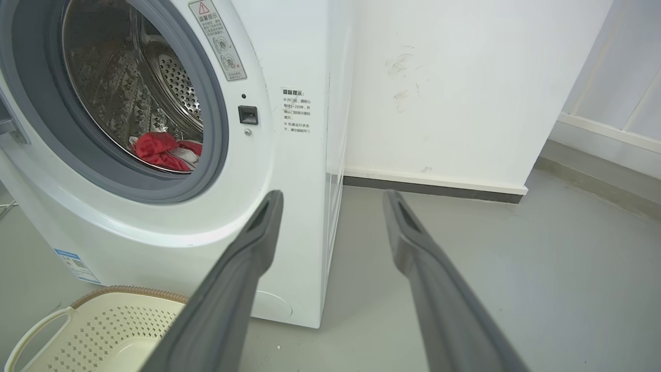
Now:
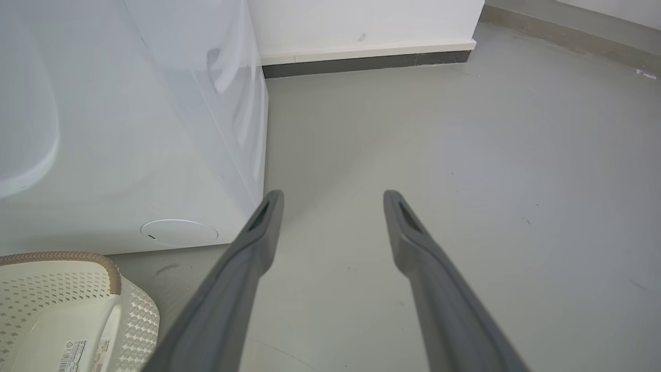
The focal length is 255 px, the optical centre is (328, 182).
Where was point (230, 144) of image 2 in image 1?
[328, 245]
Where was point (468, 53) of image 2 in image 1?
[519, 197]
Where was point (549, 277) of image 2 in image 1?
out of view
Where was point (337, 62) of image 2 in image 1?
[403, 184]
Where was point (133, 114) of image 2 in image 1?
[294, 223]
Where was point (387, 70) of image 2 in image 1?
[444, 197]
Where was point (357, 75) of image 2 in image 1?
[418, 197]
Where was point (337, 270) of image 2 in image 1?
out of view
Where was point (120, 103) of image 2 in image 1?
[291, 216]
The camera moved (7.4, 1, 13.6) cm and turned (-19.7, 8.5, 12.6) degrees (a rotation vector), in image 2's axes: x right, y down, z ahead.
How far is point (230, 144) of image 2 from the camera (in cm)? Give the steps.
Match in image 1: (328, 245)
Lens distortion: small
Without the rotation = (328, 245) rotated by (19.7, -8.5, -12.6) degrees = (294, 159)
Shift in x = 294 - 230 = 64 px
Pixels from centre = 294 - 328 = -34 px
Depth = (focal length · move right - pixels from centre · move ahead) / shift = (255 · 7.4 - (-34) · 13.6) / 64 = (1887 - (-462.4)) / 64 = 2349.4 / 64 = 36.7 cm
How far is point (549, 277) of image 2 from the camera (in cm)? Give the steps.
Match in image 1: out of view, so can't triangulate
Estimated depth ≈ 43.8 cm
